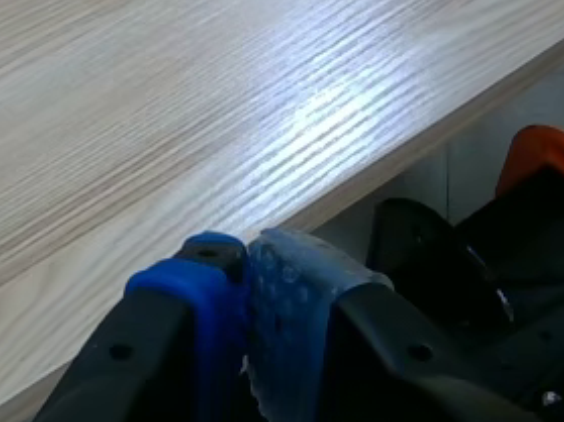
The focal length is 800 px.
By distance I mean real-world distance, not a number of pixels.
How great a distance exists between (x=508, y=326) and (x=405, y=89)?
0.756 ft

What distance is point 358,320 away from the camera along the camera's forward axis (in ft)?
0.314

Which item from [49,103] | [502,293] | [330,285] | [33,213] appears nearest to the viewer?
[330,285]

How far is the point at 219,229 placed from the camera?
0.260m

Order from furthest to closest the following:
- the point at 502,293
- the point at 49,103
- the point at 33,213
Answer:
the point at 502,293 > the point at 49,103 > the point at 33,213

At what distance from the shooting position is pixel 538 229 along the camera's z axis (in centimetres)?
50.6

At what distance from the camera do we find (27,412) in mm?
239

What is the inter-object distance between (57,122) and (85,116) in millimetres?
11

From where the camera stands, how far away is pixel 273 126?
0.282 meters

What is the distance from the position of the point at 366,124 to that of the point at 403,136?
0.52 inches

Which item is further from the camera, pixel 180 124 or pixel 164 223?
pixel 180 124

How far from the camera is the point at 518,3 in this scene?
305 mm

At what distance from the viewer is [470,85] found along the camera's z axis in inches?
11.25

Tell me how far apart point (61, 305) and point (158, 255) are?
35 mm

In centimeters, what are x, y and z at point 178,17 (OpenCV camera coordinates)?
(-4.1, -7.7, 31.5)

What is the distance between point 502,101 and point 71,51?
0.536 feet

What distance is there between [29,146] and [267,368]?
0.196 m

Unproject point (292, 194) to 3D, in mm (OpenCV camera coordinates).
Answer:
(3, -5, 265)

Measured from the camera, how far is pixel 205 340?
4.14 inches

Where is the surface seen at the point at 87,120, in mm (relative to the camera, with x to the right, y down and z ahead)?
(-72, -34, 289)

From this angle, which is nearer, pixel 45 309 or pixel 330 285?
pixel 330 285

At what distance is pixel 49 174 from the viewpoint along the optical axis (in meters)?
0.277

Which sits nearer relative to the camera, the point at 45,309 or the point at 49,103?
the point at 45,309
